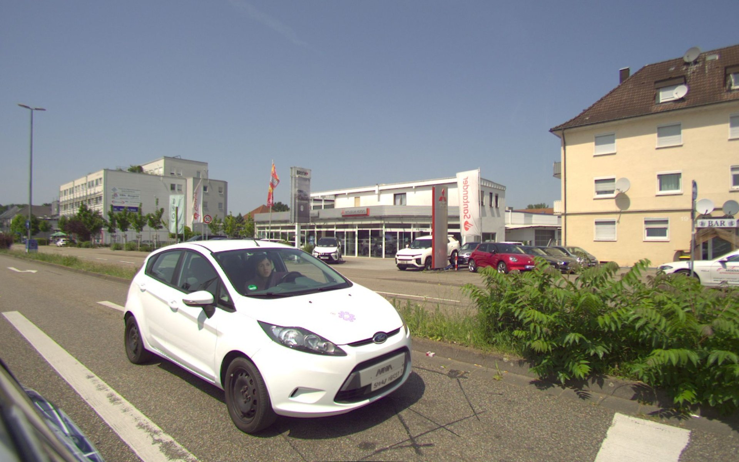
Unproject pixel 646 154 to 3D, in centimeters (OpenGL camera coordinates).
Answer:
(1779, 456, -2413)

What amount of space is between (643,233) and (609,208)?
2402 mm

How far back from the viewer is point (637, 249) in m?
24.4

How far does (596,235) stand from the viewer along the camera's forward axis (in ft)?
85.5

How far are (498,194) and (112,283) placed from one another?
32683 millimetres

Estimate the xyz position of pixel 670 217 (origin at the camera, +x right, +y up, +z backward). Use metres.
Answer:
(18.63, 0.70, -23.33)

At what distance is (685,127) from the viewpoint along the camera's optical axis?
2291cm

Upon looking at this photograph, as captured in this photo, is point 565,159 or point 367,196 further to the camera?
point 367,196

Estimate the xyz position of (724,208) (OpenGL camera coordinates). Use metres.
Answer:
(20.36, 1.18, -21.67)

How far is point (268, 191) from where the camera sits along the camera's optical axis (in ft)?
89.8

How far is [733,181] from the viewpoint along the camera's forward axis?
21.5m

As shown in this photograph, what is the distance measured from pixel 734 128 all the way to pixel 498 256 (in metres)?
16.5

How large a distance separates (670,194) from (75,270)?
3179 centimetres

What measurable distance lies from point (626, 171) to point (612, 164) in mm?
967

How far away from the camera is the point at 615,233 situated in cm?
2529

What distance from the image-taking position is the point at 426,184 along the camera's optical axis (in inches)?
1368

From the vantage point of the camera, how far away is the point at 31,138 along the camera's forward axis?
86.7 feet

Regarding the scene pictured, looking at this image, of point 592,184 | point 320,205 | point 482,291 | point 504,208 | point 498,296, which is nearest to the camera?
point 498,296

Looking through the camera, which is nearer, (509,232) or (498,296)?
(498,296)

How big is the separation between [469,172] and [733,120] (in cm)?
1462

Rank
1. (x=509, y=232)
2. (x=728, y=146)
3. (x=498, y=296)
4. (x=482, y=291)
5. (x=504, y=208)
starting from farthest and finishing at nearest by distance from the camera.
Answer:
(x=509, y=232) → (x=504, y=208) → (x=728, y=146) → (x=482, y=291) → (x=498, y=296)

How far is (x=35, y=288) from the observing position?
38.2 feet
